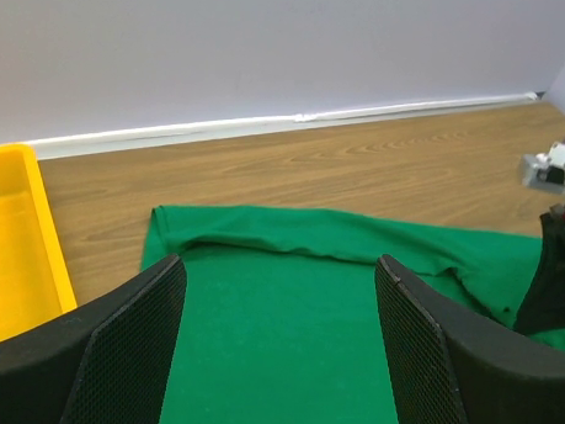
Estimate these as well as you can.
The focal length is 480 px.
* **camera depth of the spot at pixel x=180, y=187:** 24.1 inches
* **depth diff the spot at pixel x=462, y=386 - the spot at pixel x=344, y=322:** -17.2 inches
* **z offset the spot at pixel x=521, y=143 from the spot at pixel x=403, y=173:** 4.4 inches
